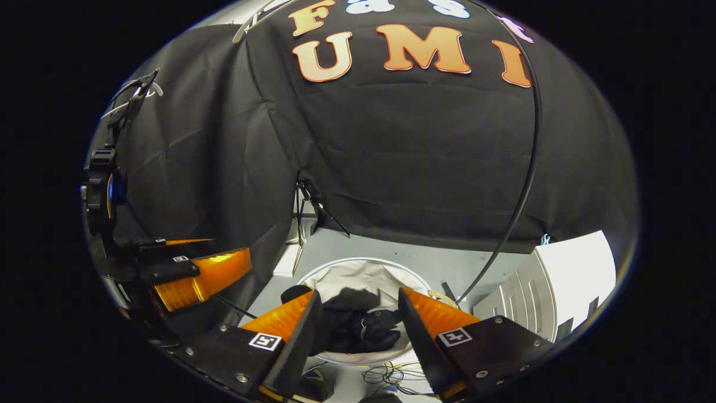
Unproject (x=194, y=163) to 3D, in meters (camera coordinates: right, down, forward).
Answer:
(-0.772, -0.212, 0.624)

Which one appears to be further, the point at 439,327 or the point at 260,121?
the point at 260,121

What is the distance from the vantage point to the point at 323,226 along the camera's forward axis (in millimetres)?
1215

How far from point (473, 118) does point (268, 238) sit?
123.6 centimetres

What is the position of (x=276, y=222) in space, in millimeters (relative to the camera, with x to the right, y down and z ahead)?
(-480, 136, 1031)

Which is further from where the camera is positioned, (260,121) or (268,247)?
(268,247)

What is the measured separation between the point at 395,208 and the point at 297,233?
649 mm

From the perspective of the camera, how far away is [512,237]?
2.547 ft

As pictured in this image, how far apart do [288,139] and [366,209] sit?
0.614m

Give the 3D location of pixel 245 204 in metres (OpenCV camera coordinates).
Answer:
(-0.587, 0.015, 0.858)

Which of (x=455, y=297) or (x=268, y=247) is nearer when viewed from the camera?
(x=455, y=297)

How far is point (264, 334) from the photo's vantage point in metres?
0.066

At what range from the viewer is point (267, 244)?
100.8cm

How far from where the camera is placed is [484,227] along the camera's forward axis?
0.809m

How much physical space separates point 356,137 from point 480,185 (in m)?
0.603

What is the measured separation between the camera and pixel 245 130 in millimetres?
794

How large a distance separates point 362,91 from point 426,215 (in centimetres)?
72.1

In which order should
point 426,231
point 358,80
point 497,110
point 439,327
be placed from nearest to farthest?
point 439,327
point 497,110
point 358,80
point 426,231

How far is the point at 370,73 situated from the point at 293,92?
41.3cm

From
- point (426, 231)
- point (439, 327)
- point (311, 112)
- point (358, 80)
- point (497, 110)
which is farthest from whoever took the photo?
point (426, 231)

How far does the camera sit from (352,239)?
3.644 feet

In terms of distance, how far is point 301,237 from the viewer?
1.151 metres

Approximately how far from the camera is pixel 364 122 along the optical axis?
73.8 cm
